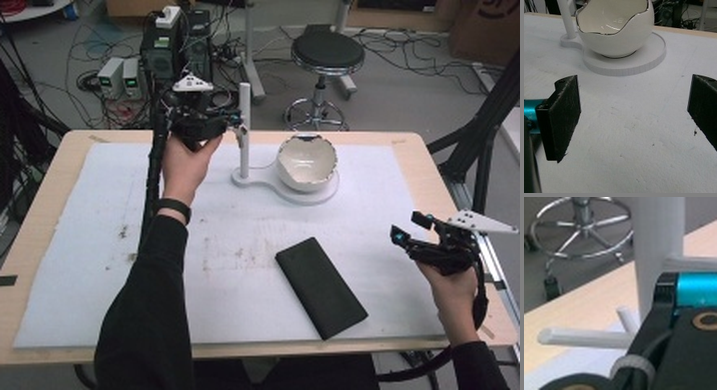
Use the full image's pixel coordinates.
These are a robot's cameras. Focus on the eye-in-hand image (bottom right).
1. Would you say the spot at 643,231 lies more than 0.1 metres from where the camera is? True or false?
true
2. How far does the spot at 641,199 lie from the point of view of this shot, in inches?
about 5.6 inches
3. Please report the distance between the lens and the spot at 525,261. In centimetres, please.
about 142.4 centimetres
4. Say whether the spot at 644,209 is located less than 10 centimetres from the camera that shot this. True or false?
false
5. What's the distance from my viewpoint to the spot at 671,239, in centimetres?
about 14.8 centimetres
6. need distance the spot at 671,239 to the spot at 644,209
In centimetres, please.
about 1.5 centimetres
